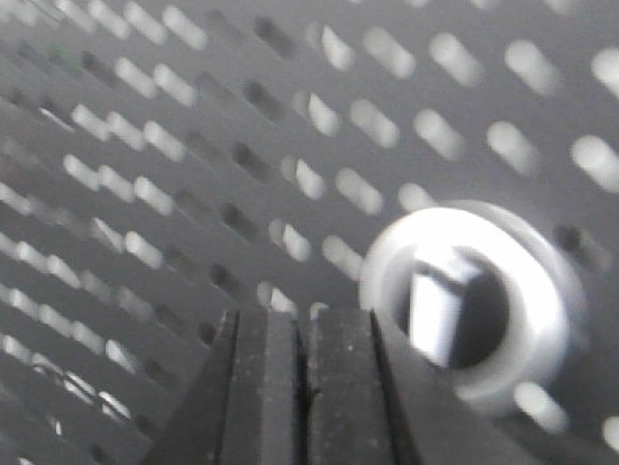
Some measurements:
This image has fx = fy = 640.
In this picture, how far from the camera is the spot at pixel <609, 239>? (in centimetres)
approx. 12.9 cm

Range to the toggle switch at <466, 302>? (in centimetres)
approx. 12.4 cm

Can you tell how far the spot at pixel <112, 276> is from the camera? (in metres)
approx. 0.201 m

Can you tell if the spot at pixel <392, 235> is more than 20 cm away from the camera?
no

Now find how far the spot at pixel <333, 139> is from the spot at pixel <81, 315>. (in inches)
approx. 4.2 in

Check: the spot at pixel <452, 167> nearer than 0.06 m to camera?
no

